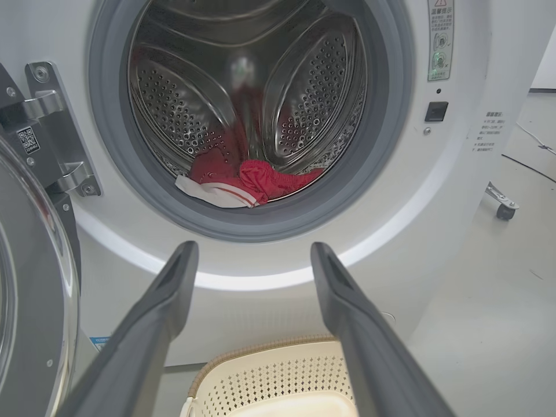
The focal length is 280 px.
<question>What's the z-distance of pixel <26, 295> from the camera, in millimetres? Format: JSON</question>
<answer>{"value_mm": 189}</answer>
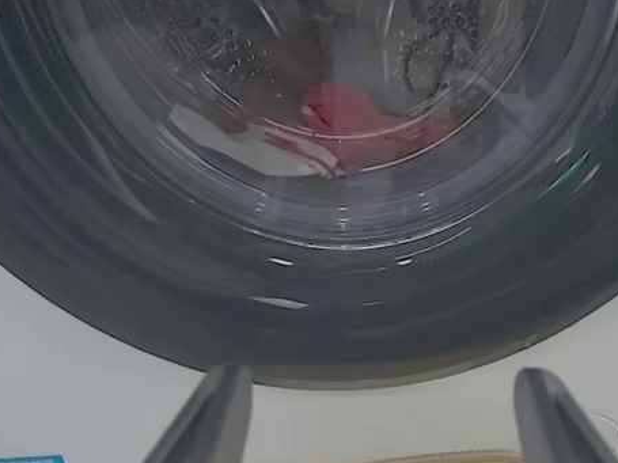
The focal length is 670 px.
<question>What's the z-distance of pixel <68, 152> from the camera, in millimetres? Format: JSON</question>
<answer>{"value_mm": 364}</answer>
